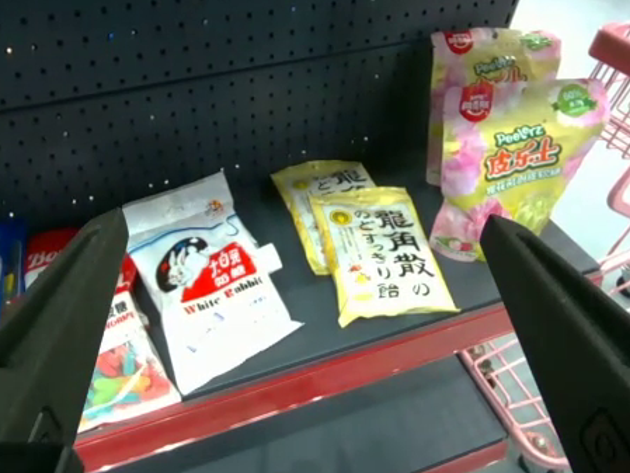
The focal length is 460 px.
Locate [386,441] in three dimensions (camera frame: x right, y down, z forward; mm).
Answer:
(122, 358, 803)

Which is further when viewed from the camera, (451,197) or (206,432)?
(451,197)

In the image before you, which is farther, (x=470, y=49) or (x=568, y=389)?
(x=470, y=49)

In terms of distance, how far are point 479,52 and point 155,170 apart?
42.4 centimetres

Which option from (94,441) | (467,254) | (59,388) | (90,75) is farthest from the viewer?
(467,254)

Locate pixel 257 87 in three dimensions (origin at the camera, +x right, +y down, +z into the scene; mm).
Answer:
(-70, -176, 551)

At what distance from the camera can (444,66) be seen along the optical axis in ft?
1.91

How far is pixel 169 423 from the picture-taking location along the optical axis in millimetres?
416

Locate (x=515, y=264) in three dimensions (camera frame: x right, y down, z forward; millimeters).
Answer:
(48, 7, 116)

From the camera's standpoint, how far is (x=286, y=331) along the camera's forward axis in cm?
47.0

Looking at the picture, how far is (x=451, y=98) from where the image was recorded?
476 mm

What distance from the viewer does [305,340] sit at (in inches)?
18.64

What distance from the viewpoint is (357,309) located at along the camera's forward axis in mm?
488

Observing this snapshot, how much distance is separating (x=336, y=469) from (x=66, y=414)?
2.537ft

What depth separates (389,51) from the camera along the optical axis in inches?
23.30

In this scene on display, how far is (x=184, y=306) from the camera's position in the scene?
449 millimetres

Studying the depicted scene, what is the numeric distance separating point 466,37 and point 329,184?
24.2cm

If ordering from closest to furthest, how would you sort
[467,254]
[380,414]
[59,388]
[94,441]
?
[59,388], [94,441], [467,254], [380,414]

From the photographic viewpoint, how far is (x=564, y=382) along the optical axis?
97 millimetres

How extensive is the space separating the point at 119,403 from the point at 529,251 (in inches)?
15.59

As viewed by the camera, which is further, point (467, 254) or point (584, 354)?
point (467, 254)

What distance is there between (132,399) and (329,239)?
0.27 meters

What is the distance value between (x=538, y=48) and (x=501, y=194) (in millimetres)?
218
